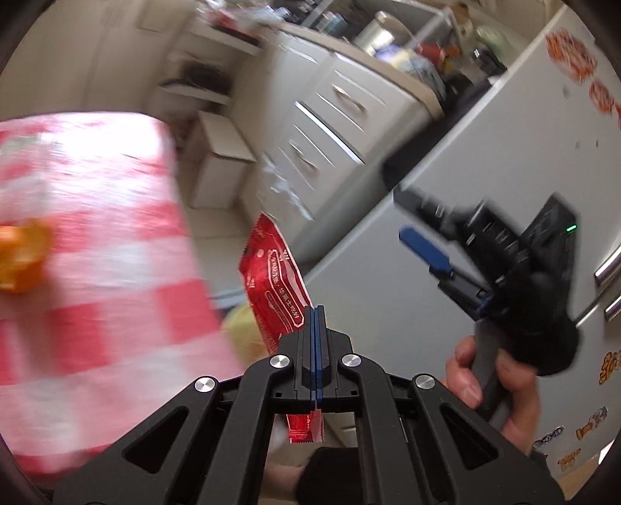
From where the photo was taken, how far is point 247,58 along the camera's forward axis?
83.8 cm

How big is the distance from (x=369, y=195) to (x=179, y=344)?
686 mm

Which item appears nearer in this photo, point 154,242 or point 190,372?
point 190,372

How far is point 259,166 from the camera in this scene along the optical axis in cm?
82.6

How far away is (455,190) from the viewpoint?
1.045 feet

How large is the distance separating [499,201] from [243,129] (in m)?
0.95

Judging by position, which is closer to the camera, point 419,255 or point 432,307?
point 419,255

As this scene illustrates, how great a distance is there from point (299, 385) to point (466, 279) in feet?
0.57

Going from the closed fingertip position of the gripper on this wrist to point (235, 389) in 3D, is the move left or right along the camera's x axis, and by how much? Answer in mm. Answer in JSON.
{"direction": "left", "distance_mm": 26}

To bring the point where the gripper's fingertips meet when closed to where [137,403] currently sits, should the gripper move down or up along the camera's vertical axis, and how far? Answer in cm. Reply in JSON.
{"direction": "down", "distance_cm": 7.4}

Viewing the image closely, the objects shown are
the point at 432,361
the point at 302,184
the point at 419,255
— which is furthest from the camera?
the point at 302,184

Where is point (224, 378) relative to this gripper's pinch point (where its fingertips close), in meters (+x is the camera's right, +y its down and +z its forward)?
(-0.068, 0.068, 0.036)

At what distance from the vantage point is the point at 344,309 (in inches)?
18.94

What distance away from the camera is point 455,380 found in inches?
4.76

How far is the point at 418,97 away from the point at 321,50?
0.41 metres

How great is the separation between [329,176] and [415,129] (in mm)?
276

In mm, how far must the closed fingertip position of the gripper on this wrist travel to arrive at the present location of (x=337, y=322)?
389

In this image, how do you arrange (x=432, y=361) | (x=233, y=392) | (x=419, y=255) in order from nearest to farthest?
(x=233, y=392), (x=419, y=255), (x=432, y=361)

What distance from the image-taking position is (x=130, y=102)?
759 millimetres

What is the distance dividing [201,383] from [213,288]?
0.69 meters

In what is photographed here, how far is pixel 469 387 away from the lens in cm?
10.8

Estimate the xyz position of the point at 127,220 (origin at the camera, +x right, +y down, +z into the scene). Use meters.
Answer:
(-0.196, -0.034, 0.202)

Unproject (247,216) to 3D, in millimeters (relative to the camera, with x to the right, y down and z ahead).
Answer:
(-241, -139, 917)

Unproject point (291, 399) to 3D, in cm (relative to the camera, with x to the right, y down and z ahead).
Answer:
(-0.6, 4.8, 6.7)

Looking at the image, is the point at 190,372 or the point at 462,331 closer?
the point at 190,372

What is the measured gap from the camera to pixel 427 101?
0.44m

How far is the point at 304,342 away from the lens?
0.10 meters
